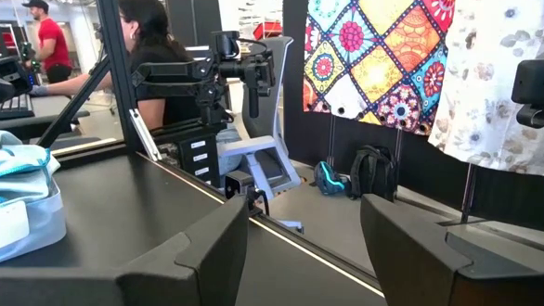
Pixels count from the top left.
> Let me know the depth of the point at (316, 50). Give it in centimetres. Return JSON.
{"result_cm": 249.0}
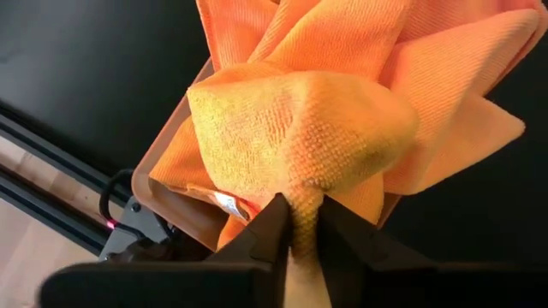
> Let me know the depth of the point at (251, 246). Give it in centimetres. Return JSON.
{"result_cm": 6.4}
